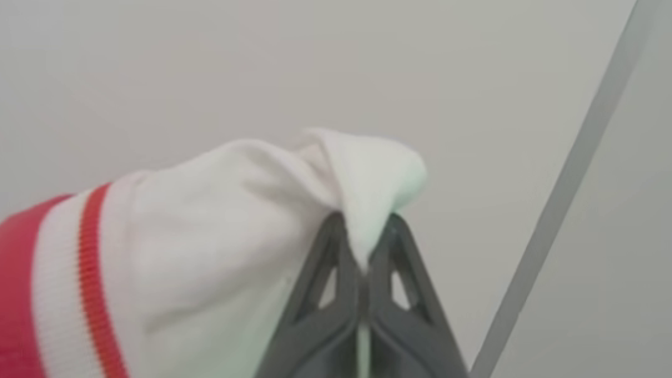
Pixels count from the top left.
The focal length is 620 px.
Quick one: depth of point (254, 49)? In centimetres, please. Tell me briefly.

It's 43.3 cm away.

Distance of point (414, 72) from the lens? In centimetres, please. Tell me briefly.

43.4 cm from the camera.

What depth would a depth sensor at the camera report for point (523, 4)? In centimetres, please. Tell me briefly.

Roughly 41.7 cm.

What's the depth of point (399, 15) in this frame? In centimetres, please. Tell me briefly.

Approximately 42.1 cm.

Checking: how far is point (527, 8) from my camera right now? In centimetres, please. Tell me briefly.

It's 41.8 cm away.

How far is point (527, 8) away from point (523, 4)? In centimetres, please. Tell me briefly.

Roughly 0.4 cm in a straight line.

